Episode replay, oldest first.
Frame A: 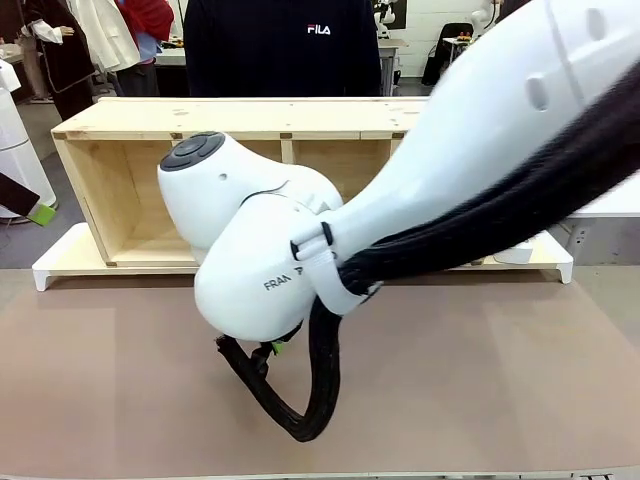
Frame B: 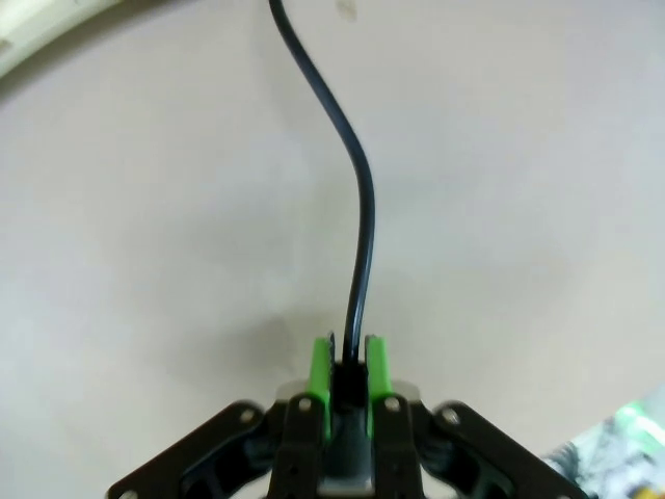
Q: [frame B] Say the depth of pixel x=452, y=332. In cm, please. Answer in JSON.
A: {"value_cm": 22.6}
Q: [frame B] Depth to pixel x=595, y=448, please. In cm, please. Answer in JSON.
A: {"value_cm": 41.9}
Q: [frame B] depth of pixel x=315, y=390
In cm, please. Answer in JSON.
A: {"value_cm": 11.0}
